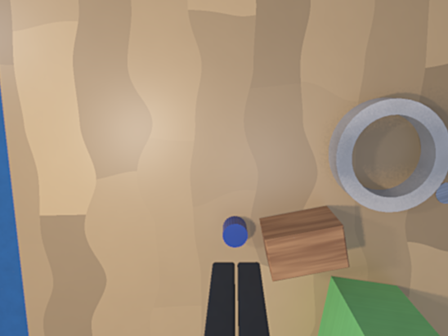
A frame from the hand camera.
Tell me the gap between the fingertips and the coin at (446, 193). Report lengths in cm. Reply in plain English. Around 28.1 cm, I'd say.
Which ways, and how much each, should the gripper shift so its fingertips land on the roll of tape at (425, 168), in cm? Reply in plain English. 17.8 cm right, 0.5 cm up and 17.6 cm forward to get there.
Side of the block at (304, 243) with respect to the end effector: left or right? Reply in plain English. Should be right.
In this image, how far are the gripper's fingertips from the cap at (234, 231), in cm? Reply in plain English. The gap is 17.3 cm.
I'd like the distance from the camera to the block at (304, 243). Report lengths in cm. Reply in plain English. 29.5 cm, roughly.
